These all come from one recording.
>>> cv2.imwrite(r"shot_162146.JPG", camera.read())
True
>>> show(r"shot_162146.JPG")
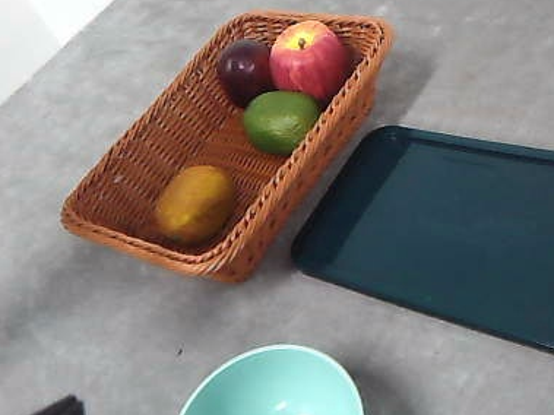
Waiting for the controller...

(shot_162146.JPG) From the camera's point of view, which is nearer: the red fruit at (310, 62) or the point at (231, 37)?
red fruit at (310, 62)
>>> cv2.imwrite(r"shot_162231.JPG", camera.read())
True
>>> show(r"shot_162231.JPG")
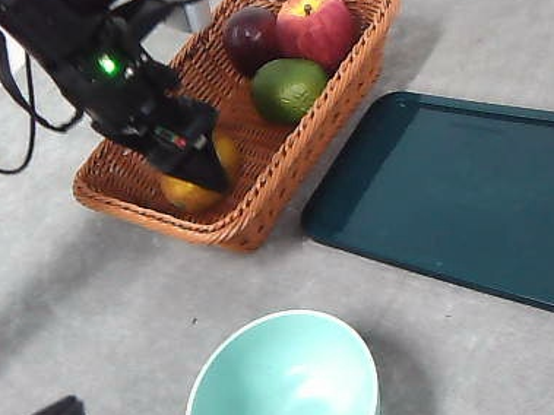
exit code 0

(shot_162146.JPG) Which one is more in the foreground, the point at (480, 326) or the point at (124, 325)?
point at (480, 326)
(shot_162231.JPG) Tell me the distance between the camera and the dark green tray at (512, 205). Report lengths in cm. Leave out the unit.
46.1
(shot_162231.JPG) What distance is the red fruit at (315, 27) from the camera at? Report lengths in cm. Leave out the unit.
56.7
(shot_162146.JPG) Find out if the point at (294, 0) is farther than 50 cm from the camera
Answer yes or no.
Yes
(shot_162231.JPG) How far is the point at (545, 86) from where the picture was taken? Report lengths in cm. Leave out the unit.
52.5
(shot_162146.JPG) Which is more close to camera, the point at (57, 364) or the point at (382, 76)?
point at (57, 364)
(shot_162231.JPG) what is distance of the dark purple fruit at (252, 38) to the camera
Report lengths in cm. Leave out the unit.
60.9
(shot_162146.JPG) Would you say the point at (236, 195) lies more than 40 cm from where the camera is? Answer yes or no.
Yes
